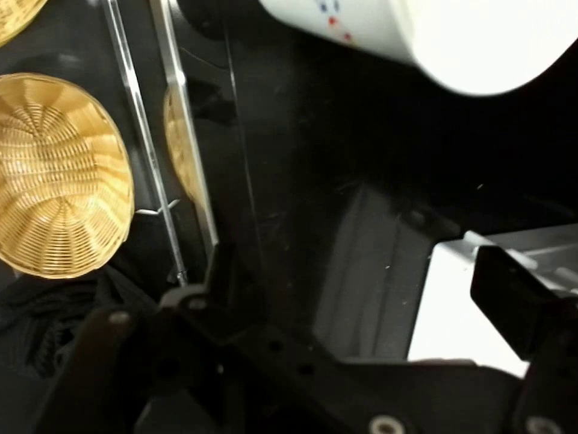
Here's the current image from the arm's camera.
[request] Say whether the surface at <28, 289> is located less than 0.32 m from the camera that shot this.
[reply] no
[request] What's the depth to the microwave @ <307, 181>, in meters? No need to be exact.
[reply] roughly 0.28 m
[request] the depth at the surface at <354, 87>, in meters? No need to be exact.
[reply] roughly 0.28 m
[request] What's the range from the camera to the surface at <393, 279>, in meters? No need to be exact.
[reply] roughly 0.36 m
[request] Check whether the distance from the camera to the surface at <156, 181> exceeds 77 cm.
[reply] no
